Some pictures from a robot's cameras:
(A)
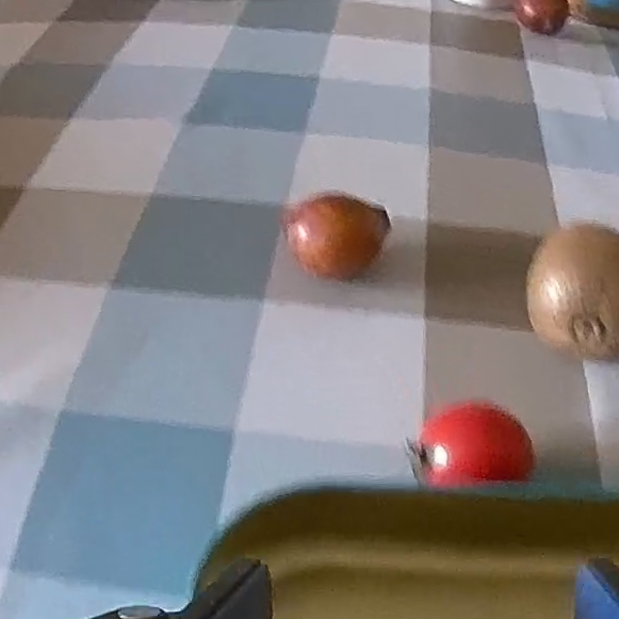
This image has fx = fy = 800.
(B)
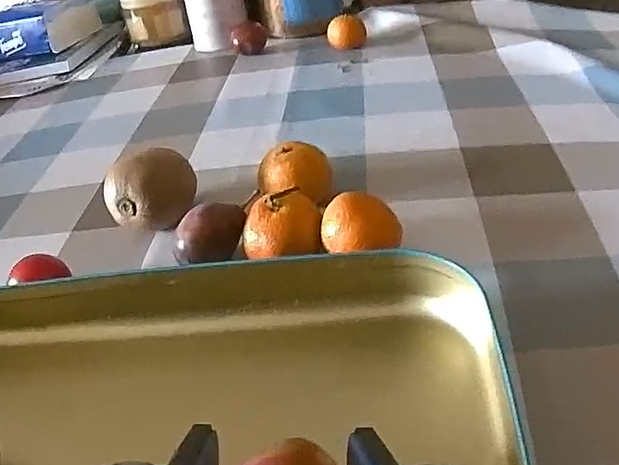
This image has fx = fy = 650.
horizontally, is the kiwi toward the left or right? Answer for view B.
left
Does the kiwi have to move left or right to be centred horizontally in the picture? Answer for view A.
left
